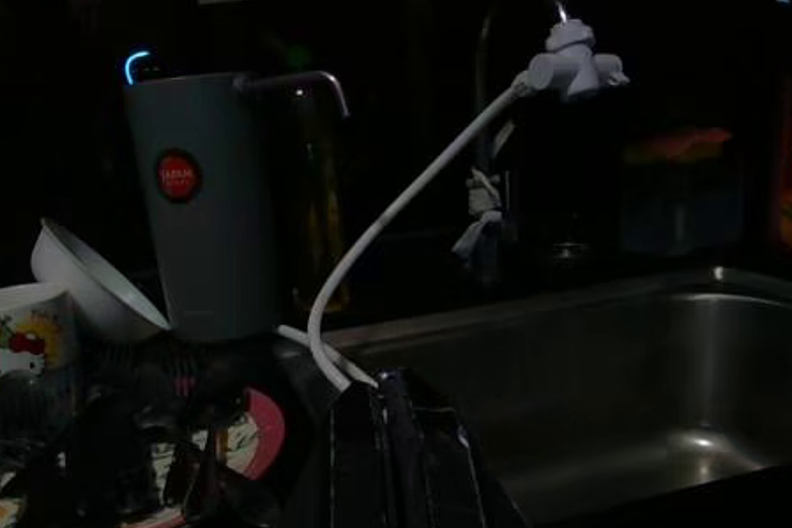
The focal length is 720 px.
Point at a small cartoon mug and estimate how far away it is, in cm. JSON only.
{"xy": [18, 327], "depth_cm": 53.4}
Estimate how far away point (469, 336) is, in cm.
71.8
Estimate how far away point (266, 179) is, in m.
0.65
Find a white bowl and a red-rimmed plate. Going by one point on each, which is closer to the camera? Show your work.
White bowl: pixel (112, 306), depth ≈ 60.9 cm
Red-rimmed plate: pixel (253, 438), depth ≈ 41.7 cm
Comparison: 41.7 < 60.9
Closer: red-rimmed plate
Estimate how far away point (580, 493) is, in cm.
72.4
